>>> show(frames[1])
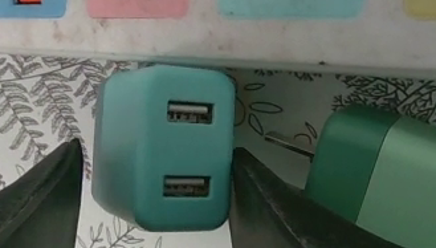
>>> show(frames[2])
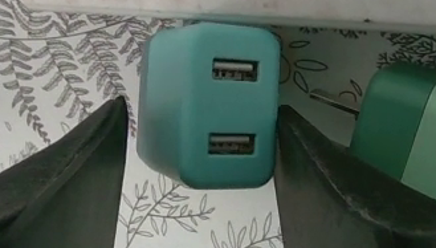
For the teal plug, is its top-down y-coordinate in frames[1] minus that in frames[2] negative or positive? Positive
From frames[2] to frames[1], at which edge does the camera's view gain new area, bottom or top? Top
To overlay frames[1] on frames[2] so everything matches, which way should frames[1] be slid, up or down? Up
